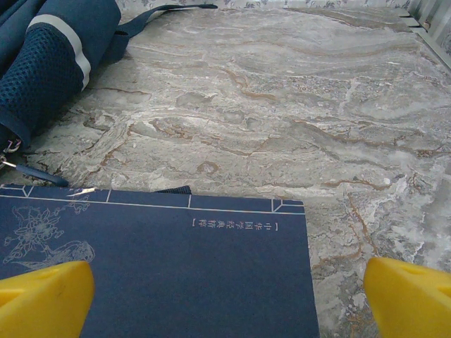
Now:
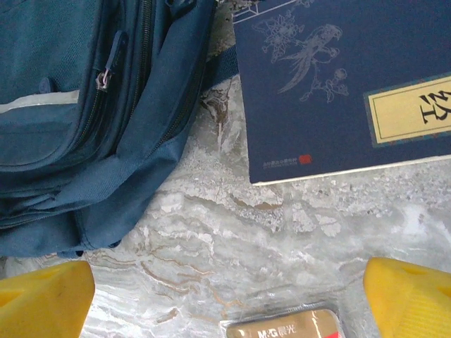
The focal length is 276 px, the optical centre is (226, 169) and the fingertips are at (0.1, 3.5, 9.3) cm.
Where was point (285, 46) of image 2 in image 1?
[30, 247]
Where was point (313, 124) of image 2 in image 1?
out of view
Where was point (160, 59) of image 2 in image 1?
out of view
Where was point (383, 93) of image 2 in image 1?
out of view
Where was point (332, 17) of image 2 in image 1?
[94, 236]
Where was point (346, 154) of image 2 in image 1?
out of view
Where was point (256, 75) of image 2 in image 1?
out of view
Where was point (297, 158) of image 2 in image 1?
out of view
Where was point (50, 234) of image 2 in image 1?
out of view
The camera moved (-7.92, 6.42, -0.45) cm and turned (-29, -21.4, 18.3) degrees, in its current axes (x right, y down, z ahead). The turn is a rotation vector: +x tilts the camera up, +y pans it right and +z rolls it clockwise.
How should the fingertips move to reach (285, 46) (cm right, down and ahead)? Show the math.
Same point in image 1: (30, 247)
Lens distortion: small
Without the rotation = (30, 247) rotated by (29, 21.4, -18.3) degrees = (169, 136)
Disparity in x = 169 - 285 = -116 px
Pixels from centre = 169 - 226 = -57 px
Depth = (focal length · move right - pixels from centre · move ahead) / disparity = (276 · (-7.92) - (-57) · (-0.45)) / (-116) = (-2185.92 - 25.65) / (-116) = -2211.57 / (-116) = 19.1 cm
Right of the camera = (x - centre x) · depth / focal length = (285 - 226) · 19.1 / 276 = 4.1 cm
Down from the camera = (y - centre y) · depth / focal length = (46 - 169) · 19.1 / 276 = -8.5 cm
Offset = (right, down, depth) - fingertips = (4.1, -8.5, 19.1) - (0.1, 3.5, 9.3) = (4.0, -12.0, 9.8) cm
If I closed now, would that point be between the fingertips? no
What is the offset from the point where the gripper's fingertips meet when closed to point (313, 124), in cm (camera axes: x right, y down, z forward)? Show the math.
Same point in image 1: out of view, so can't triangulate
Depth ≈ 17.1 cm
Right of the camera = (x - centre x) · depth / focal length = (313 - 226) · 17.1 / 276 = 5.4 cm
Down from the camera = (y - centre y) · depth / focal length = (124 - 169) · 17.1 / 276 = -2.8 cm
Offset = (right, down, depth) - fingertips = (5.4, -2.8, 17.1) - (0.1, 3.5, 9.3) = (5.3, -6.3, 7.8) cm
If I closed now, would that point be between the fingertips? no
